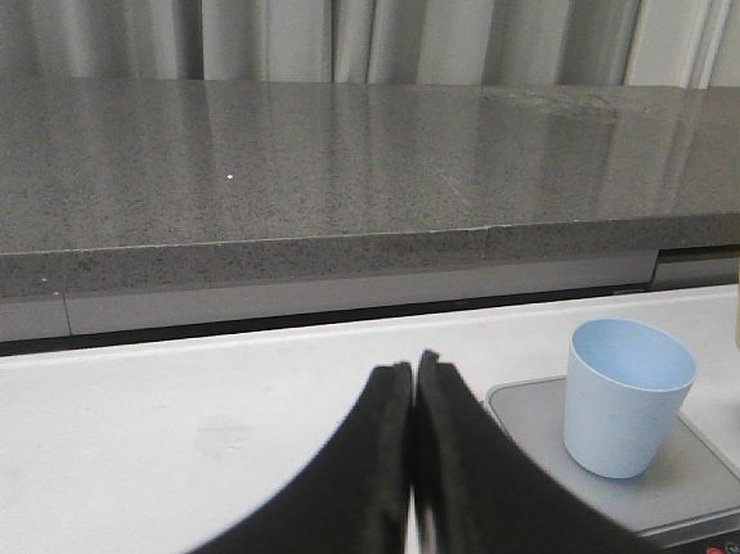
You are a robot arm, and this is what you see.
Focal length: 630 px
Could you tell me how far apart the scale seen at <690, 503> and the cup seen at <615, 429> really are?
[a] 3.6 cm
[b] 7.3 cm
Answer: [b] 7.3 cm
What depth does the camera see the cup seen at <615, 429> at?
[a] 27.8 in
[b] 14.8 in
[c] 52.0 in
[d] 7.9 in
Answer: [b] 14.8 in
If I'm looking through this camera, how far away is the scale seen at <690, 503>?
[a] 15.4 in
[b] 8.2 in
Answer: [a] 15.4 in
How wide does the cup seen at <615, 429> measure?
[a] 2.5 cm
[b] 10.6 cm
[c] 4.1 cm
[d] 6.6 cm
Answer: [d] 6.6 cm
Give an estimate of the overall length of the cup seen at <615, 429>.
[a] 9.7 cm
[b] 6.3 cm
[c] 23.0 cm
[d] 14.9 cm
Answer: [a] 9.7 cm
